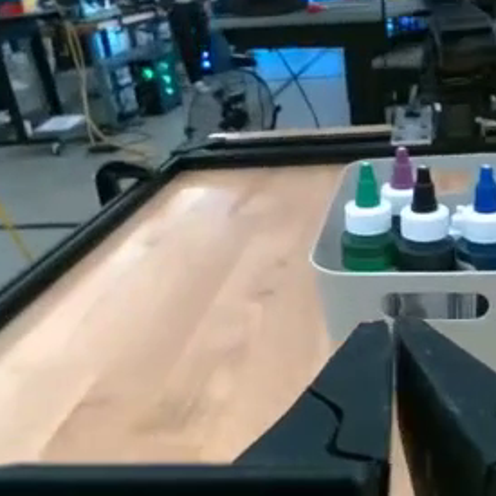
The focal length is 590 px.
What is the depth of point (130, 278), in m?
0.521
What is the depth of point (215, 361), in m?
0.397
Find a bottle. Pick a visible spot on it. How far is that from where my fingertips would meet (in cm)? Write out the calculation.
Where the fingertips would meet: pixel (385, 334), depth ≈ 11.0 cm
Bottle: pixel (368, 240), depth ≈ 34.4 cm
Forward = object depth − fingertip depth = 34.4 − 11.0 = 23.4 cm
Right of the fingertips ≈ 1.2 cm
Down from the fingertips ≈ -1.4 cm
Total distance = √(forward² + right² + down²) = √(23.4² + 1.2² + (-1.4)²) = 23.5 cm
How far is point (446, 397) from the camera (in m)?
0.074
